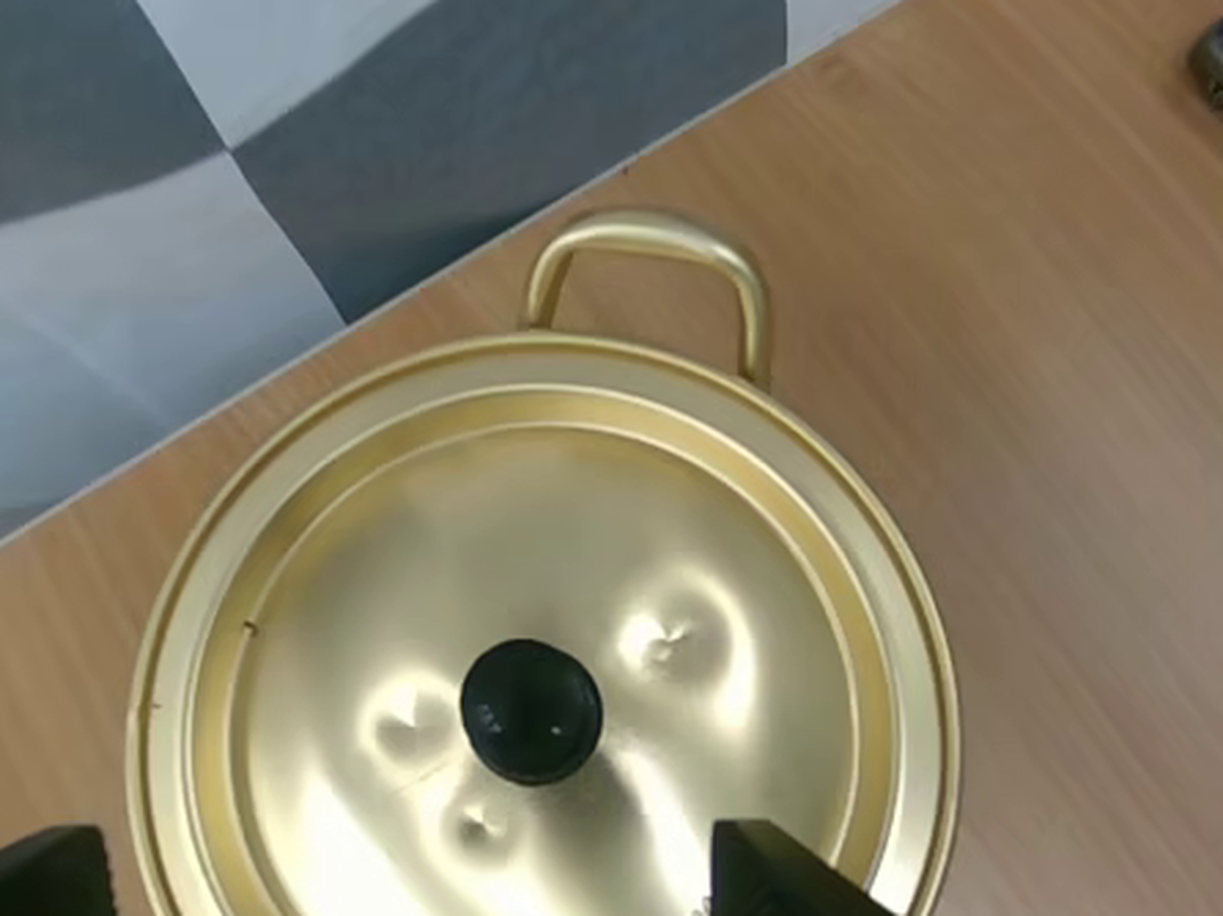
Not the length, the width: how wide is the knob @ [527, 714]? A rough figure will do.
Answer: Around 26 millimeters across.
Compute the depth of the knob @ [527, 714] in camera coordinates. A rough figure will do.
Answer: I'd estimate 193 millimeters.
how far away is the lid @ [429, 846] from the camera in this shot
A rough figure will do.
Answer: About 220 millimeters.
